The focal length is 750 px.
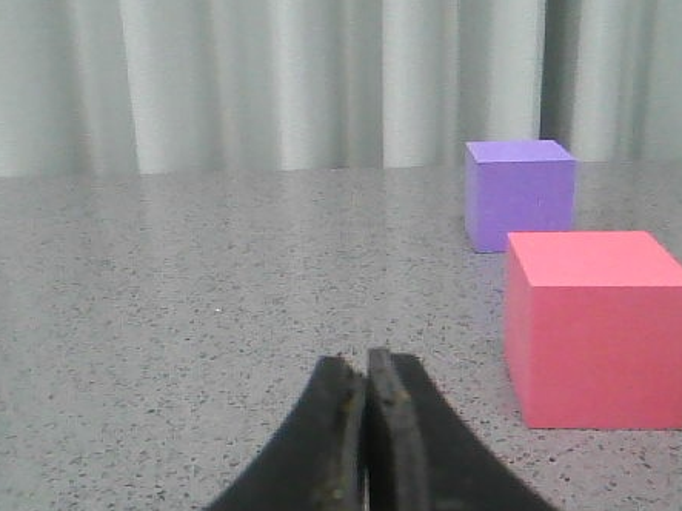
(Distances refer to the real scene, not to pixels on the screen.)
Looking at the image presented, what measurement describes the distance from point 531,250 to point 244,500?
250 millimetres

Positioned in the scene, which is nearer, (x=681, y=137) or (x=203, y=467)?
(x=203, y=467)

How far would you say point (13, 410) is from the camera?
0.326 metres

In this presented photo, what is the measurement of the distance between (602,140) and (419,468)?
673mm

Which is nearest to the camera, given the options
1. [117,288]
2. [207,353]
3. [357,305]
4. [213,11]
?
[207,353]

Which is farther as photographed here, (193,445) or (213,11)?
(213,11)

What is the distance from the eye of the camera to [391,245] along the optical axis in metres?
0.502

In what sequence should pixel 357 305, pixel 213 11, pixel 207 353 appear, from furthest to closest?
pixel 213 11, pixel 357 305, pixel 207 353

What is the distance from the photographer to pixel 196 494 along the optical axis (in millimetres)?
268

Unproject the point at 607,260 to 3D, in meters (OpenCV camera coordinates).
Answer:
(0.105, 0.002, 0.294)

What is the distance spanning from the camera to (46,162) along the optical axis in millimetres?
726

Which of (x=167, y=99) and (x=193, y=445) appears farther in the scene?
(x=167, y=99)

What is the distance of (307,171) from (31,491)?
0.464 m

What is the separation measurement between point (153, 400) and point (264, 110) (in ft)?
1.396

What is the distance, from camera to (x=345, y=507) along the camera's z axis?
80mm

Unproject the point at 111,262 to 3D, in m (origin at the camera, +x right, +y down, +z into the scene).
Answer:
(-0.147, 0.004, 0.492)

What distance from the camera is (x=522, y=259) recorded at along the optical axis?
0.986 feet

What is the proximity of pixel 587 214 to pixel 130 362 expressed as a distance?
1.130 ft

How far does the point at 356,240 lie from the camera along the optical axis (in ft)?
1.679

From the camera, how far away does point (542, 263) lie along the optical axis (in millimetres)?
294

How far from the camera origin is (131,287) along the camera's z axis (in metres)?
0.451

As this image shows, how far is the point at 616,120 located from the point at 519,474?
0.513m

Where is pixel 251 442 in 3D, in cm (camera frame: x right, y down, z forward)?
(-3.4, 7.2, 29.5)
